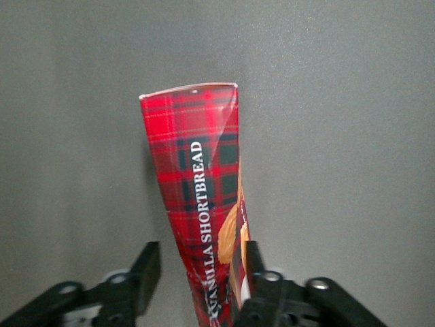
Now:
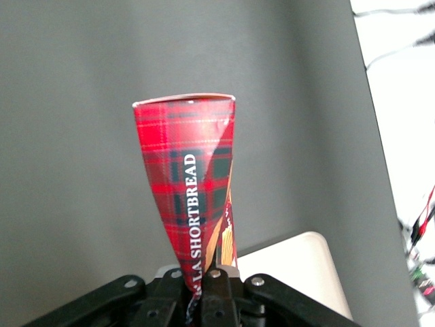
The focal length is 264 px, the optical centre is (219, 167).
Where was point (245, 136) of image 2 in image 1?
[379, 176]
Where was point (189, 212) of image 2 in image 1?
moved
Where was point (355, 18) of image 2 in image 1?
out of view
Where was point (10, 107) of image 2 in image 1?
out of view
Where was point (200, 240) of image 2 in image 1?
moved
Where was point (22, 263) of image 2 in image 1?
out of view
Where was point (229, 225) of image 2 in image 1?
moved
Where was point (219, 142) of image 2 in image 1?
moved
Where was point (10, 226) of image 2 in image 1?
out of view
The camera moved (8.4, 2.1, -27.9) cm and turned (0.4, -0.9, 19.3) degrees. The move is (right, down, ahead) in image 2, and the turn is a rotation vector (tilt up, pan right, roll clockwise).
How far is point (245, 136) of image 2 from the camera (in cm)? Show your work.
In image 1: (379, 176)
Lens distortion: small
Corrected for the turn = (379, 176) rotated by (-0.4, 0.9, -19.3) degrees = (379, 123)
Shift in x = 379 - 245 = 134 px
Pixels from centre = 379 - 219 = 160 px
Depth = (focal length · move right - pixels from centre · move ahead) / shift = (264 · 8.4 - 160 · (-27.9)) / 134 = (2217.6 - (-4464)) / 134 = 6681.6 / 134 = 49.9 cm
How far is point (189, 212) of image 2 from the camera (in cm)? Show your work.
In image 1: it moved, so can't triangulate
Depth ≈ 10.4 cm
